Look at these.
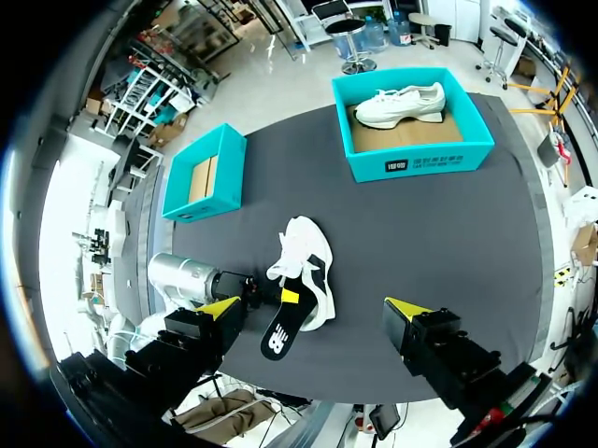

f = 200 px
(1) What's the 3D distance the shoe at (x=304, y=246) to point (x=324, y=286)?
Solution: 10.9cm.
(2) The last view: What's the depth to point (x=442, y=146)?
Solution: 32.5cm.
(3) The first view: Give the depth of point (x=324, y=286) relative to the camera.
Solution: 46.6cm.
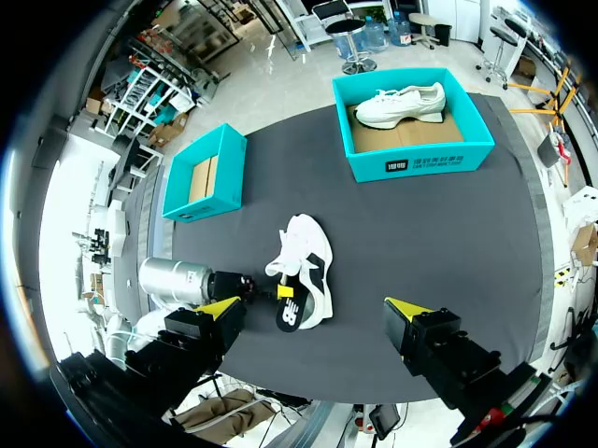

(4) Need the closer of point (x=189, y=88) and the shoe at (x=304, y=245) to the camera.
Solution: The shoe at (x=304, y=245).
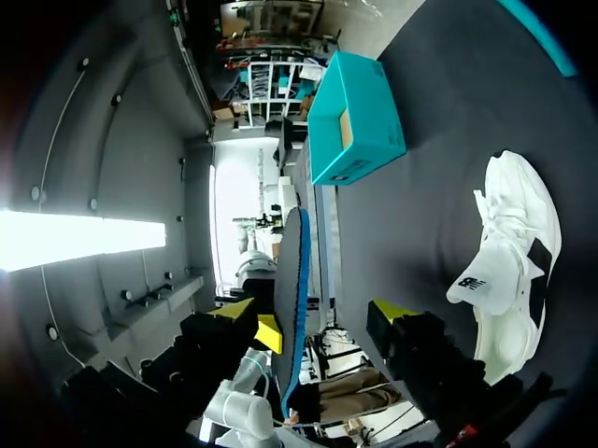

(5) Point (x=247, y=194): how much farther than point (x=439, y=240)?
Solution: 415.6cm.
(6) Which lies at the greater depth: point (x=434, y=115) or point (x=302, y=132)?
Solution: Point (x=302, y=132).
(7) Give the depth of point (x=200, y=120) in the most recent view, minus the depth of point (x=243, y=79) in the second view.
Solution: 136.5cm.
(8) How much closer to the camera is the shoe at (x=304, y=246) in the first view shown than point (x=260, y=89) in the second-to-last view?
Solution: 150.3cm.
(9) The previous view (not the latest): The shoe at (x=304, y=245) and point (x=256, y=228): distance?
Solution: 21.7cm.
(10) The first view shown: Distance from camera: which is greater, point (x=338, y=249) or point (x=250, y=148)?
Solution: Point (x=250, y=148).
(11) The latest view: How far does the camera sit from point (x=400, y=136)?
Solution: 37.8cm.
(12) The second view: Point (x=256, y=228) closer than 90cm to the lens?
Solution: Yes.
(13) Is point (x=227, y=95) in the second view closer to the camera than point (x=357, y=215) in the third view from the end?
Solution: No.
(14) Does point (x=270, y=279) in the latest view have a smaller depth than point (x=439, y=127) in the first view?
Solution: Yes.
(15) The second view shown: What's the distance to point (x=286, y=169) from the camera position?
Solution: 61.1cm.
